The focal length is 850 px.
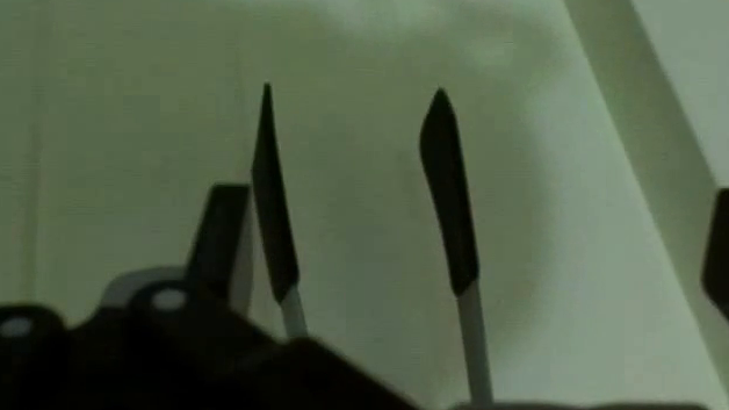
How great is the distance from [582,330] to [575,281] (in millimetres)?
21

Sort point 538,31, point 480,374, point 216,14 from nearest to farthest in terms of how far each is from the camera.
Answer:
1. point 480,374
2. point 216,14
3. point 538,31

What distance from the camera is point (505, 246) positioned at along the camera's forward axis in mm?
358

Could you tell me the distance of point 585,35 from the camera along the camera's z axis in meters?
0.435

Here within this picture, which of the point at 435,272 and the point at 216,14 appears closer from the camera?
the point at 435,272

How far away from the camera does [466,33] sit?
1.374 ft

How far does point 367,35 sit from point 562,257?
135 millimetres

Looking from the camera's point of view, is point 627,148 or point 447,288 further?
point 627,148

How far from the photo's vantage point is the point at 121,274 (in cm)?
30.6

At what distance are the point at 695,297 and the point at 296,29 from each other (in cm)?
20.7

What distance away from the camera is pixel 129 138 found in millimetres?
336

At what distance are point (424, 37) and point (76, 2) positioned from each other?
0.536 ft

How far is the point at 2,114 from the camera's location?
32.6cm

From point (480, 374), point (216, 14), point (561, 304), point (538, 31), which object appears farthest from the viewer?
point (538, 31)

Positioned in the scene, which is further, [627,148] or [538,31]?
[538,31]

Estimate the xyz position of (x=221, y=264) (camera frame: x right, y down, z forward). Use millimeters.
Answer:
(-22, 9, 129)

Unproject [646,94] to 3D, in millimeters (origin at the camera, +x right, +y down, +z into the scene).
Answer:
(128, -51, 395)

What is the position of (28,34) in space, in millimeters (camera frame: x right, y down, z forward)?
(-142, -72, 348)

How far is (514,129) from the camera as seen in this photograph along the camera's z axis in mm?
394

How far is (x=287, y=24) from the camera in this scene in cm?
39.0

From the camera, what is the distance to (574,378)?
335 millimetres

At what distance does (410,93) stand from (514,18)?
0.280 feet
